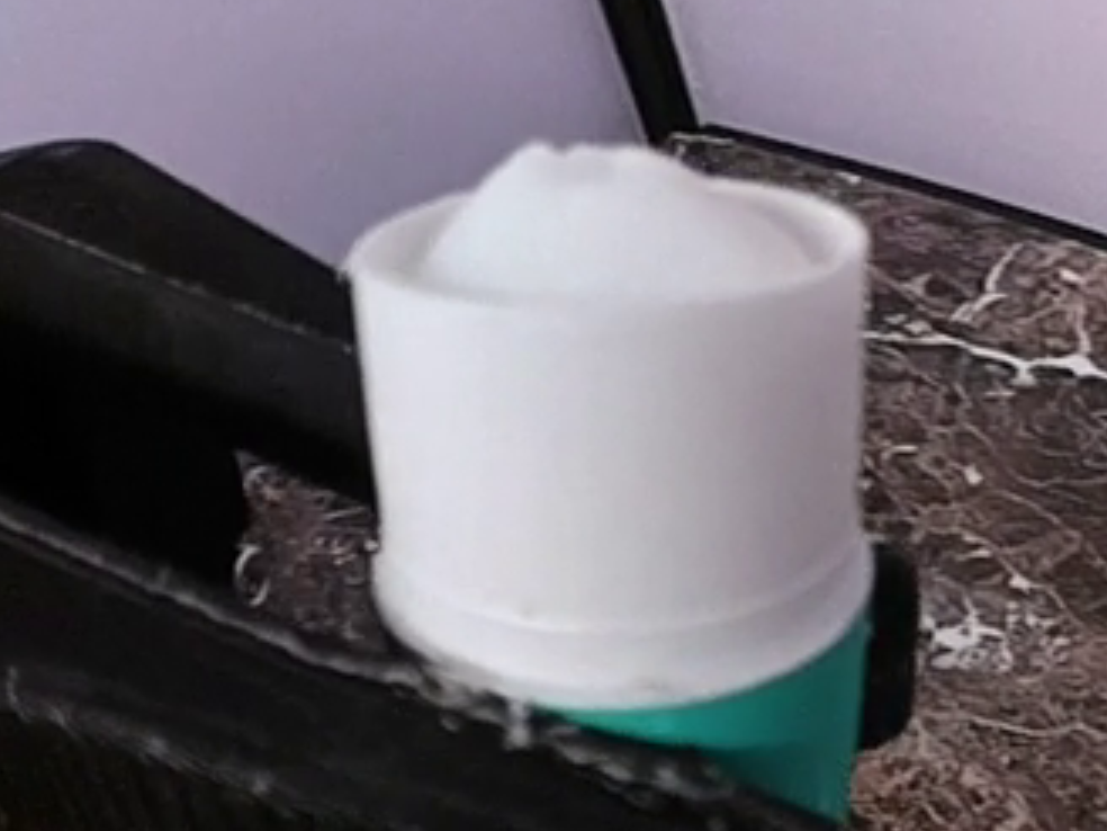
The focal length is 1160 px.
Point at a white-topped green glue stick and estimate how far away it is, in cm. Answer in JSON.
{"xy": [609, 488], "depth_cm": 4.7}
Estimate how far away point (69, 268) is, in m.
0.082
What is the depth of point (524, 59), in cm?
72.4
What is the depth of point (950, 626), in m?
0.436
